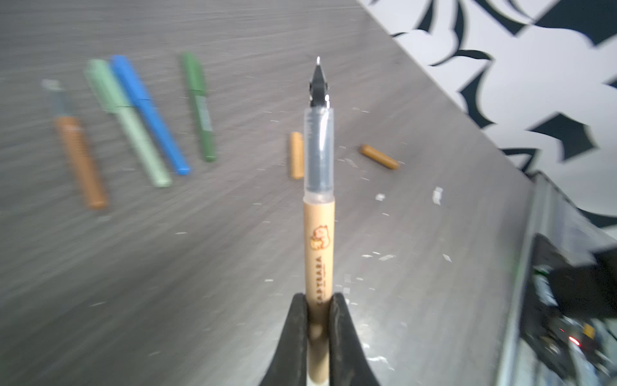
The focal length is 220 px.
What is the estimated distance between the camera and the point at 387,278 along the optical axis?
9.34 inches

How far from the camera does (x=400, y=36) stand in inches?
22.89

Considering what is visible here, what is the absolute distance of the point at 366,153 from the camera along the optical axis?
30.3cm

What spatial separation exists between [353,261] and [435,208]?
166mm

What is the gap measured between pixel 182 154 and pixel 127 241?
3.27 inches

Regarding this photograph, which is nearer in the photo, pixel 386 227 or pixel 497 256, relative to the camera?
pixel 386 227

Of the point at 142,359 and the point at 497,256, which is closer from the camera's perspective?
the point at 142,359

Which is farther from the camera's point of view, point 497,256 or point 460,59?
point 460,59

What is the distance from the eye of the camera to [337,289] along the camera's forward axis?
211 mm

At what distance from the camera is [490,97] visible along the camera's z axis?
0.51 m

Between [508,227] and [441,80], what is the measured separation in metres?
0.38

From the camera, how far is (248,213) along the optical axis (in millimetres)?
210

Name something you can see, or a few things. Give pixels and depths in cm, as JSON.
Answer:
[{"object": "tan pen", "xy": [319, 234], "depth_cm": 7.9}]

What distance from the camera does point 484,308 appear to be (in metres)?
0.27

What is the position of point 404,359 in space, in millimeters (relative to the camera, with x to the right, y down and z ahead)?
(85, 157, 206)

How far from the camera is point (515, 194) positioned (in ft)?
1.39

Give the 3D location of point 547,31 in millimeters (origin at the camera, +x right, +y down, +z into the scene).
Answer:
(442, -274, 410)

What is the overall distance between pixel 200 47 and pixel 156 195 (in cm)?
19.8
